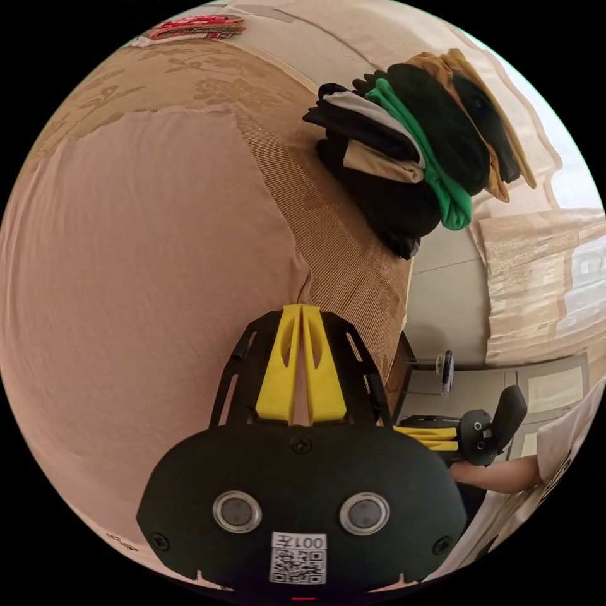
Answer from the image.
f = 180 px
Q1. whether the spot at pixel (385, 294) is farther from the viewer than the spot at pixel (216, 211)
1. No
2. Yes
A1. 2

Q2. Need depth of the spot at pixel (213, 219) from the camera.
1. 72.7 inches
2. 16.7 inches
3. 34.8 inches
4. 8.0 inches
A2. 4

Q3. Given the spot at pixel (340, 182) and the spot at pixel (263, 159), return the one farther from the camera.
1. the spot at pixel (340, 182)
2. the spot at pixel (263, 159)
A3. 1

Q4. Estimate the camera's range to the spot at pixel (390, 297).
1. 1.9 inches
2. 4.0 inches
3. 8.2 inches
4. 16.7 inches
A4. 4

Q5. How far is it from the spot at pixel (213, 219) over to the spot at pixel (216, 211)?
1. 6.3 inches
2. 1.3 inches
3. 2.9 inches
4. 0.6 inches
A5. 4

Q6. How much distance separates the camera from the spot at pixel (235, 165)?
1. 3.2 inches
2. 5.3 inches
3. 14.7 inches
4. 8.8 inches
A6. 4

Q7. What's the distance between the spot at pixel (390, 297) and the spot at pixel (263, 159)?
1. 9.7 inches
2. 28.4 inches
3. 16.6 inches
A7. 3

